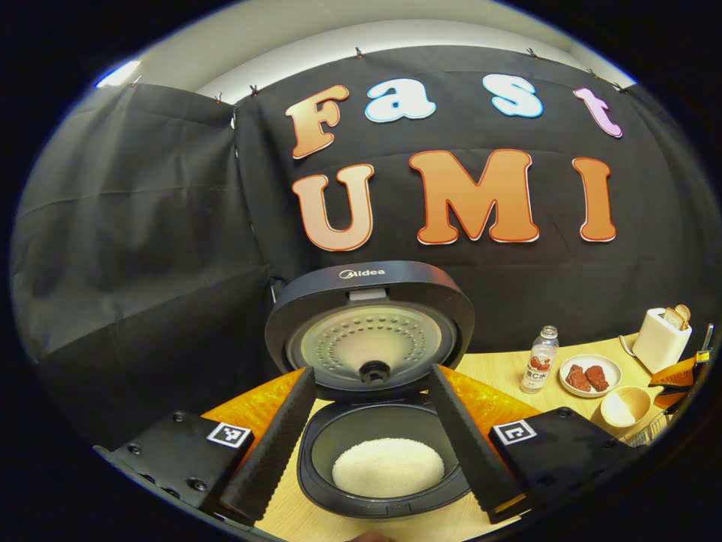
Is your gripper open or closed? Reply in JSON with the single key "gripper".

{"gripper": "open"}

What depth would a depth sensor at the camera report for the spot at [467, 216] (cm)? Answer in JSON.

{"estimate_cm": 62.9}

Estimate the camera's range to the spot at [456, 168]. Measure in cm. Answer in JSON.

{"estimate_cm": 60.3}

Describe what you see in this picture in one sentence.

A gripper's two jaws are in front of an open dark rice cooker with white rice in it, on a light wooden table with a bottle, a plate of food and a bowl, and large letters reading "Fast UMI" hang on a black curtain behind.

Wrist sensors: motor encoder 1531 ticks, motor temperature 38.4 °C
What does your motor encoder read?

1531 ticks

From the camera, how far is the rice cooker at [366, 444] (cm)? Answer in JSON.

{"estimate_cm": 31.3}

